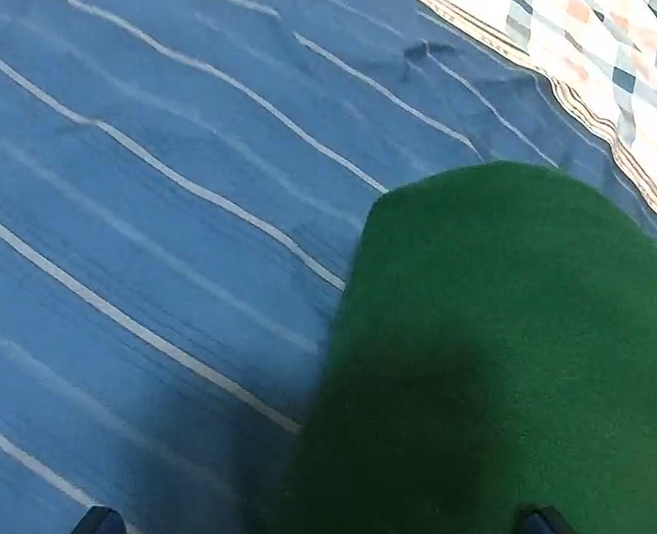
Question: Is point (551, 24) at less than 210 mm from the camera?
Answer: no

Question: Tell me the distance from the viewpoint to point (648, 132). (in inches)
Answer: 16.9 in, roughly.

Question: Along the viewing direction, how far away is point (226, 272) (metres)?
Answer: Somewhere near 0.202 m.

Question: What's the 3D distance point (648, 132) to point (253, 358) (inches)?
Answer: Around 19.4 in.

